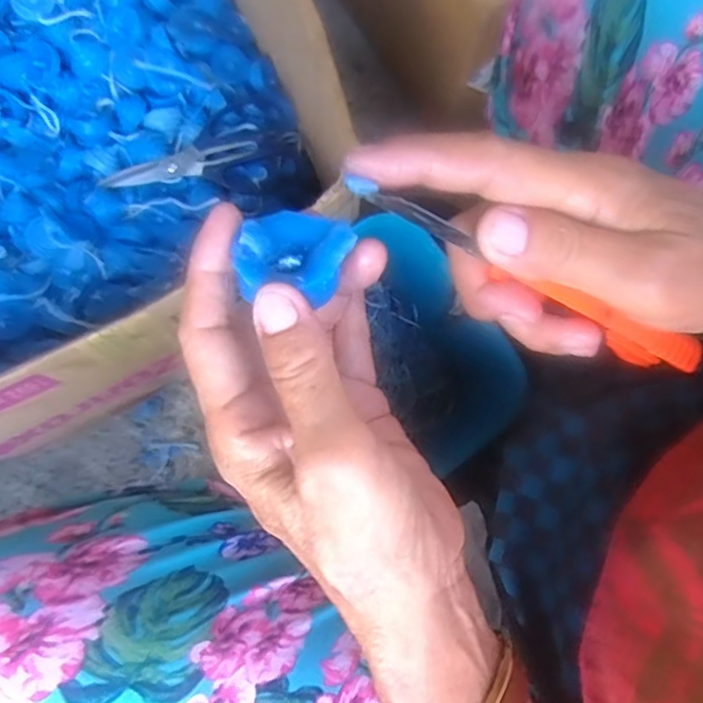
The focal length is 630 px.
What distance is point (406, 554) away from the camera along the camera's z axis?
18.4cm

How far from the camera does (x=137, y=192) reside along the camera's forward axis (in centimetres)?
54.6

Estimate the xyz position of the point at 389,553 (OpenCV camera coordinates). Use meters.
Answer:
(0.011, 0.058, 0.181)

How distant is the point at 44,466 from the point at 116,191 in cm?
29.5

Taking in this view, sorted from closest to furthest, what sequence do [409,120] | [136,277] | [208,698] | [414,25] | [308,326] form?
[308,326]
[208,698]
[136,277]
[414,25]
[409,120]

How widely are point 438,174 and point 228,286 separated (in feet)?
0.249

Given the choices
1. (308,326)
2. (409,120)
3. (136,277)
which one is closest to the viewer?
(308,326)

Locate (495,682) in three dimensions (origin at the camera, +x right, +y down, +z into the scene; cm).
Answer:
(4.8, 11.0, 21.0)

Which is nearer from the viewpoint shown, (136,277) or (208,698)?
(208,698)

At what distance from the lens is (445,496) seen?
0.727ft

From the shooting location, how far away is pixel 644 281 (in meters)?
0.190

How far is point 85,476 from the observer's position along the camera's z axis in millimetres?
646

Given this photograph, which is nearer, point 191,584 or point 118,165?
point 191,584

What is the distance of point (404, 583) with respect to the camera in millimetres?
184

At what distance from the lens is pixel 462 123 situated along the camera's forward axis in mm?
664

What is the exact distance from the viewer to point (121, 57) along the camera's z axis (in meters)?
0.562

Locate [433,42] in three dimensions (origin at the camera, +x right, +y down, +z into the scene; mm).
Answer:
(80, -301, 612)

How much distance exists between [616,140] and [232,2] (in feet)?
1.441

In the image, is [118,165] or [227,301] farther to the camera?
[118,165]

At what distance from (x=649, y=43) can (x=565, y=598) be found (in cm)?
27.8

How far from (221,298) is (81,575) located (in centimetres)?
14.7

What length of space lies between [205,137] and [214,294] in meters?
0.392

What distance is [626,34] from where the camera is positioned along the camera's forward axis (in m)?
0.326
